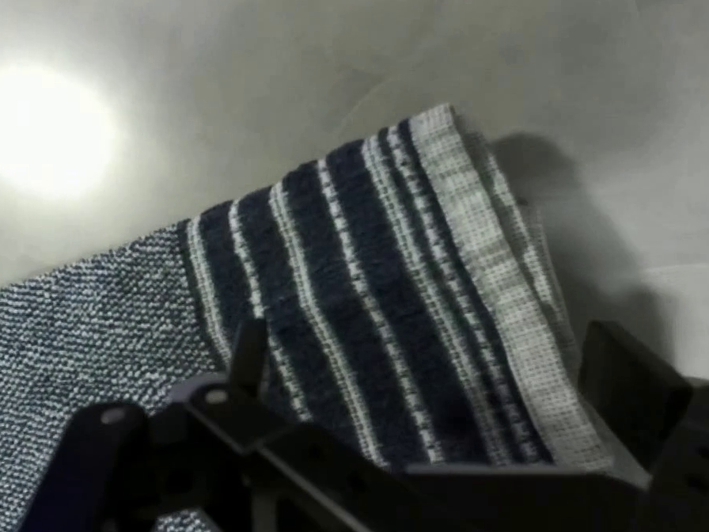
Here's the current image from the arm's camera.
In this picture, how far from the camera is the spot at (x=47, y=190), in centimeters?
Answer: Approximately 27.6 centimeters.
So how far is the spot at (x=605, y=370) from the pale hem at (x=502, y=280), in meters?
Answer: About 0.041 meters, straight-line.
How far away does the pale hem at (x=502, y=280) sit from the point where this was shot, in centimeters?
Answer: It's 18.0 centimeters away.
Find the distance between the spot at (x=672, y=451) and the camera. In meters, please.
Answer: I'd estimate 0.094 meters.
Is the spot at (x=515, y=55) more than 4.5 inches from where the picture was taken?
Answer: Yes.
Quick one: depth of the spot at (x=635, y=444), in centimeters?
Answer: It's 13.8 centimeters away.
